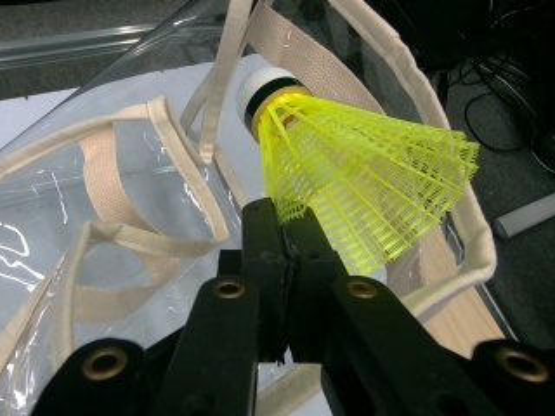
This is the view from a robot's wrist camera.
### Distance of pixel x=352, y=290 from the lens (centimeters)? Just the number.
7.5

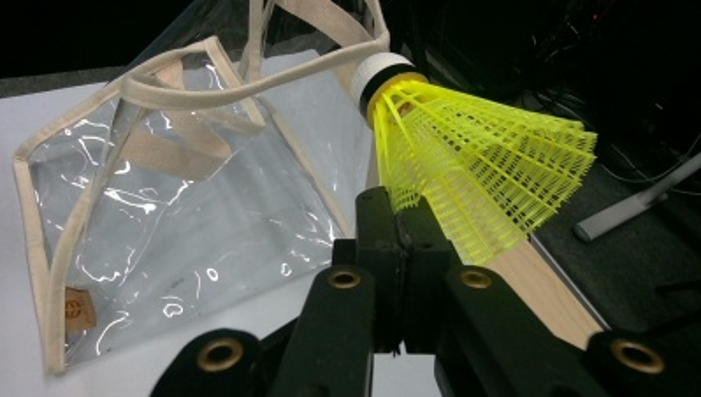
### Distance of pixel x=498, y=262 from the lens (centimeters)? Just the number.
40.6

